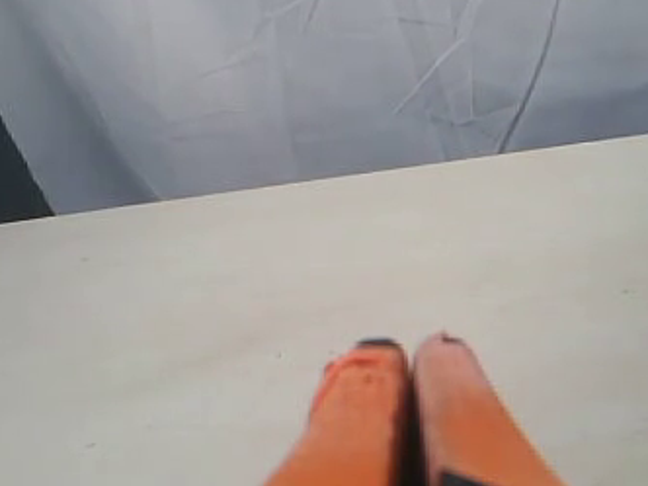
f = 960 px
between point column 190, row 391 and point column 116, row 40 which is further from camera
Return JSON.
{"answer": "point column 116, row 40"}
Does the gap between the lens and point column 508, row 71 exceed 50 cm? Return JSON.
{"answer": true}
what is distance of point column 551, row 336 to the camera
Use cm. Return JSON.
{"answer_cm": 50.4}
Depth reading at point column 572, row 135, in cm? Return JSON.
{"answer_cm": 79.4}
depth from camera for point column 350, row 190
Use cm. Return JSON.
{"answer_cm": 68.7}
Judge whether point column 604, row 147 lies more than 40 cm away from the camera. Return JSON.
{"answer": true}
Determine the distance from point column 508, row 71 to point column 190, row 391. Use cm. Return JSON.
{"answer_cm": 39.5}
